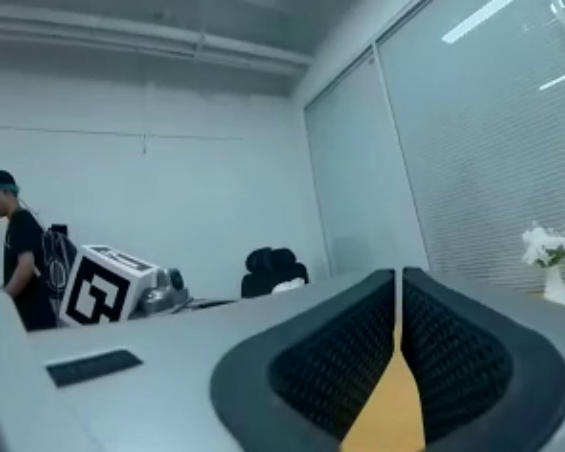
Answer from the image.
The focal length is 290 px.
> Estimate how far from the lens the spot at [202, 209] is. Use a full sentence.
In camera coordinates, the spot at [202, 209] has a depth of 238.8 cm.
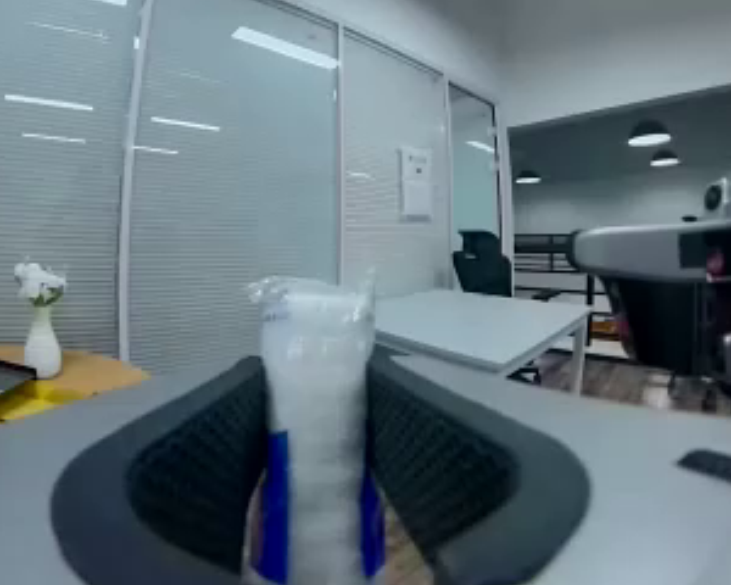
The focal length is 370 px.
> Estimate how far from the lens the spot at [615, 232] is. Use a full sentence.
In camera coordinates, the spot at [615, 232] has a depth of 20.1 cm.
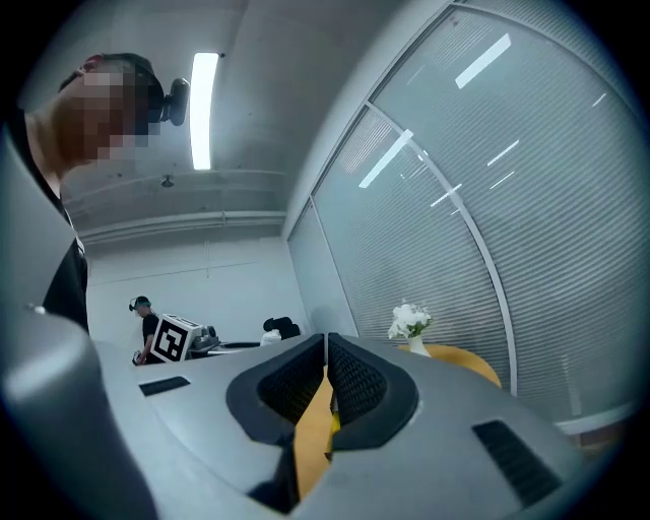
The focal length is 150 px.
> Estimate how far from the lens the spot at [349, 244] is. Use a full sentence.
In camera coordinates, the spot at [349, 244] has a depth of 125.7 cm.
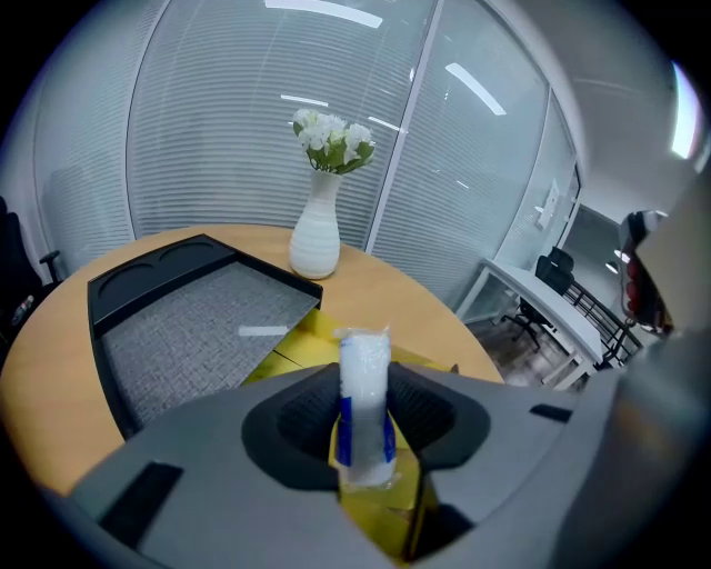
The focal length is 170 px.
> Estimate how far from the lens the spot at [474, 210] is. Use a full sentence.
In camera coordinates, the spot at [474, 210] has a depth of 80.9 cm.
